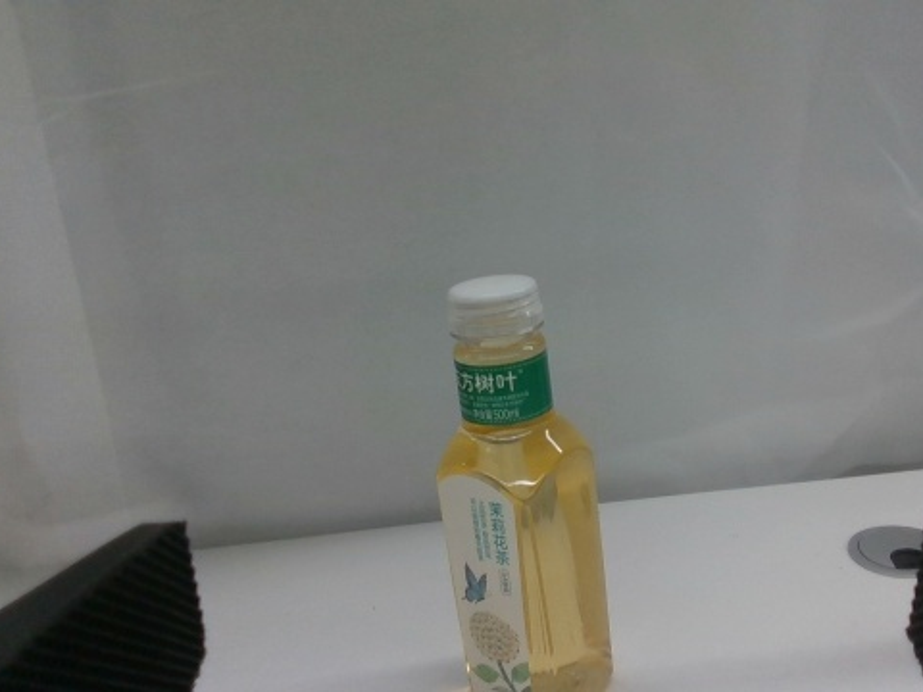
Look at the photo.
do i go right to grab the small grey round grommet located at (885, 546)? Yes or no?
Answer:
yes
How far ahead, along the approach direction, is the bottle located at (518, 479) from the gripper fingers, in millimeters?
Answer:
About 215 mm, forward only.
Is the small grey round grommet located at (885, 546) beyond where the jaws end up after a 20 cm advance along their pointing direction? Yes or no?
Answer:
yes
